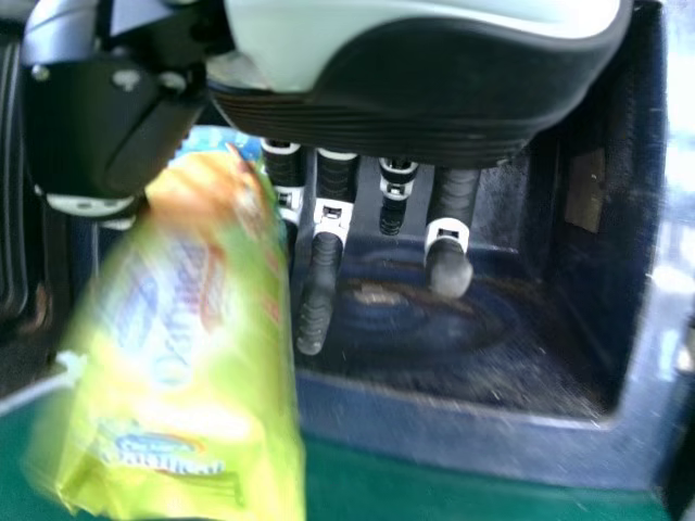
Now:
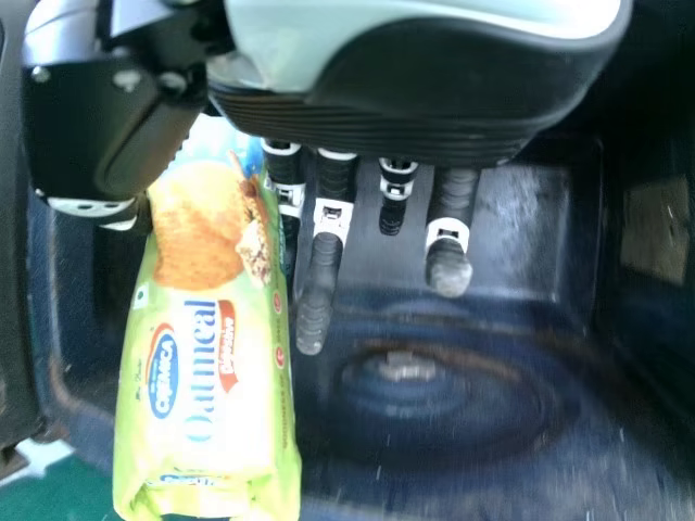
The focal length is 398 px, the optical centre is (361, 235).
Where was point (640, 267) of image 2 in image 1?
[577, 223]
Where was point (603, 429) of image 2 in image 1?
[529, 345]
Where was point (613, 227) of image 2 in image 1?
[563, 190]
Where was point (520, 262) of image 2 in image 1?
[485, 218]
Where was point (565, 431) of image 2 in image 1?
[496, 344]
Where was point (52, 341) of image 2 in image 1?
[93, 268]
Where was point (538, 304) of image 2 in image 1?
[499, 256]
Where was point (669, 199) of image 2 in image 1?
[597, 165]
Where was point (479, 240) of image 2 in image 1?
hidden
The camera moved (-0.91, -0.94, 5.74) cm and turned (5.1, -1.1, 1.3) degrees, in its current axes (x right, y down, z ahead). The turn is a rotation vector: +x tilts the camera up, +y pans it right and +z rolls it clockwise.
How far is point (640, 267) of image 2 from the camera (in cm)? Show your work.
Same point in image 1: (577, 223)
Lens distortion: too large to triangulate
Depth by eye ≈ 21.8 cm
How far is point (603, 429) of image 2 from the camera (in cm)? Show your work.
Same point in image 1: (529, 345)
Lens distortion: too large to triangulate
Depth by eye ≈ 14.8 cm
